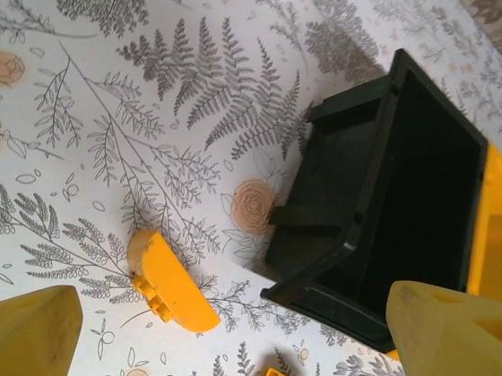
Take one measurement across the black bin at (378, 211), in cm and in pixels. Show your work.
True span: about 18.1 cm
Edge pixels: (339, 328), (432, 83)
Apparent span = sqrt((432 - 339)^2 + (328 - 83)^2) = 262 px
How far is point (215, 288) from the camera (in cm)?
22.8
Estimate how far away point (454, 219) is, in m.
0.256
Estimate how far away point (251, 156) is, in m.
0.255
